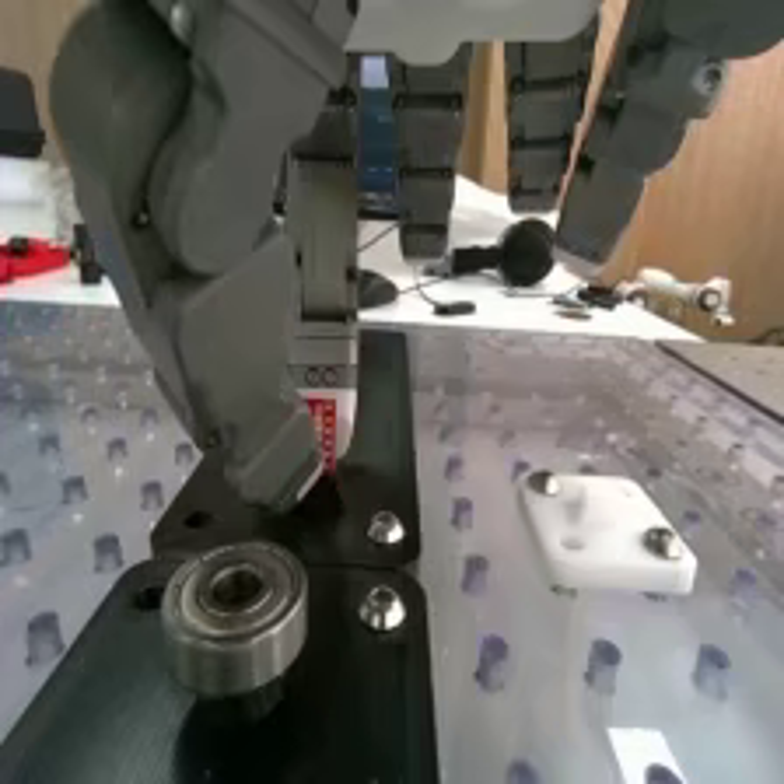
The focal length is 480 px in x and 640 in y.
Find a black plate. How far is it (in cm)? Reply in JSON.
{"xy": [376, 701], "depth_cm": 8.5}
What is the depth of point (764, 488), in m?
0.177
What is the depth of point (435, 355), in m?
0.294
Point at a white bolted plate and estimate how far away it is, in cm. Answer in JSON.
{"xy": [603, 530], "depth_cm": 13.5}
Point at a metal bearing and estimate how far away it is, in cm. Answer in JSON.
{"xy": [232, 614], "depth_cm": 7.7}
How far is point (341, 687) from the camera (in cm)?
8.7
